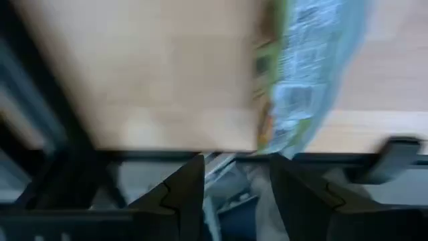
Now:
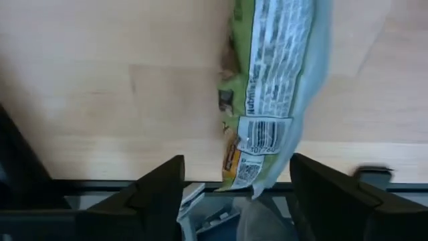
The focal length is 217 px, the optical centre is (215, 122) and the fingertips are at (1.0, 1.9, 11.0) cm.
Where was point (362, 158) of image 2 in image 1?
[393, 128]
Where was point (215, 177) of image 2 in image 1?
[246, 145]
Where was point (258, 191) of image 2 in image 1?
[290, 156]
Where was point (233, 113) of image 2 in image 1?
[268, 79]
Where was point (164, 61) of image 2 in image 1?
[198, 30]
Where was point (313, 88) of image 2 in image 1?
[349, 51]
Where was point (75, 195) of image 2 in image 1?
[116, 163]
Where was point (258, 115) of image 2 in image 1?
[293, 80]
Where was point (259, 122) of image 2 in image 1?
[293, 88]
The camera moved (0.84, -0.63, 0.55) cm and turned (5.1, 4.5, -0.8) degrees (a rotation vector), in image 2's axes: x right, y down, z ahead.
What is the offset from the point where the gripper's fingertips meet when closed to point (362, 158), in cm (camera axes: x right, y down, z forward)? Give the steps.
Same point in image 1: (393, 128)
Lens distortion: small
Without the rotation = (393, 128) rotated by (-5.1, -4.5, 0.8) degrees = (367, 149)
Disparity in y = 149 − 158 = -9 px, too small to triangulate
Depth ≈ 15.9 cm
Right of the camera = (x − centre x) × depth / focal length = (362 − 215) × 15.9 / 217 = 10.8 cm
Down from the camera = (y − centre y) × depth / focal length = (158 − 122) × 15.9 / 217 = 2.6 cm
Offset = (right, down, depth) − fingertips = (10.8, 2.6, 15.9) − (1.0, 1.9, 11.0) = (9.8, 0.7, 4.9) cm
Between the fingers? no
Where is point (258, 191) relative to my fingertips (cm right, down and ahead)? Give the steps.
Same point in image 1: (290, 156)
Lens distortion: small
Without the rotation = (290, 156) rotated by (-5.1, -4.5, 0.8) degrees = (272, 176)
Disparity in y = 176 − 191 = -15 px
Pixels from centre = 176 − 122 = 54 px
Depth = (focal length × move down − pixels from centre × move ahead) / disparity = (217 × (-0.63) − 54 × 0.55) / (-15) = (-136.71 − 29.7) / (-15) = -166.41 / (-15) = 11.1 cm
Right of the camera = (x − centre x) × depth / focal length = (258 − 215) × 11.1 / 217 = 2.2 cm
Down from the camera = (y − centre y) × depth / focal length = (191 − 122) × 11.1 / 217 = 3.5 cm
Offset = (right, down, depth) − fingertips = (2.2, 3.5, 11.1) − (1.0, 1.9, 11.0) = (1.2, 1.6, 0.1) cm
Between the fingers? maybe
